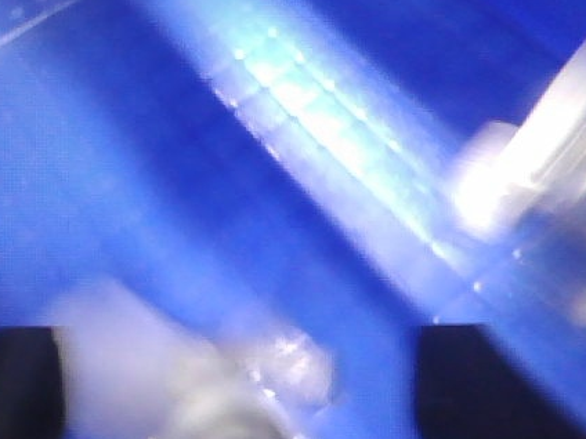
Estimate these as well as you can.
Input: Tell me the distance between the camera and the blue box @ (82, 149).
[1] 110 mm
[2] 191 mm
[3] 334 mm
Output: 3
Input: Range to pixel (100, 231)?
[1] 158 mm
[2] 314 mm
[3] 443 mm
[4] 223 mm
Output: 2
Input: Which sits in front relative to the camera, pixel (336, 391) or pixel (36, 430)?
[1] pixel (336, 391)
[2] pixel (36, 430)
Output: 2
Input: From pixel (100, 231), how far is the blue box @ (82, 149)?
[1] 23 mm
[2] 48 mm
Output: 2
